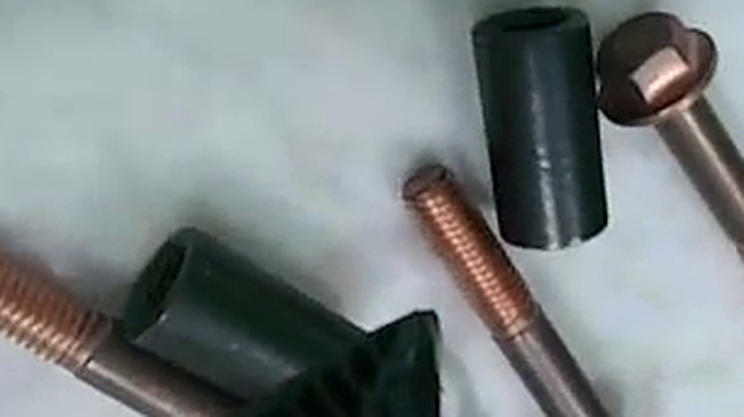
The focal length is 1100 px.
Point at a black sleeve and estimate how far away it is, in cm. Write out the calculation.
Position in the image: (537, 128)
Endpoints: (528, 7), (552, 250)
Span in the image = sqrt((552 - 528)^2 + (250 - 7)^2) = 244 px
Actual span: about 3.6 cm
Distance = focal length * actual span / span in the image = 1100 * 3.6 / 244 = 16.2 cm
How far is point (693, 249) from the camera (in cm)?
19.1
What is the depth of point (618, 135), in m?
0.178
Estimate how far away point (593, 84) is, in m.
0.160
